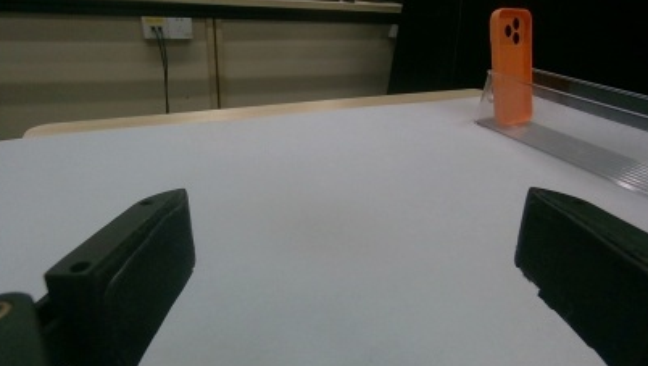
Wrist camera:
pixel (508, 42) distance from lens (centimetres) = 47
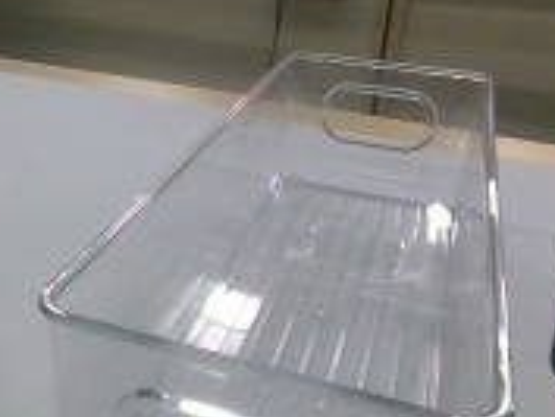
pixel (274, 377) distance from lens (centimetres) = 14
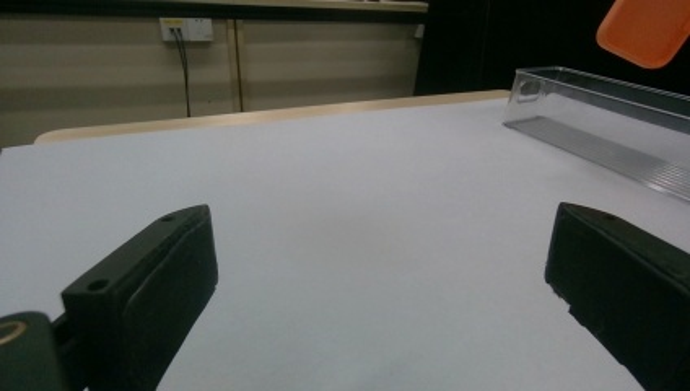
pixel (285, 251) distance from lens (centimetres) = 24
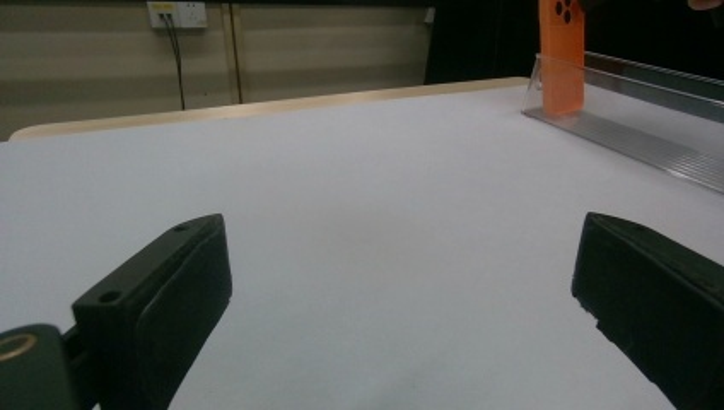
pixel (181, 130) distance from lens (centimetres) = 36
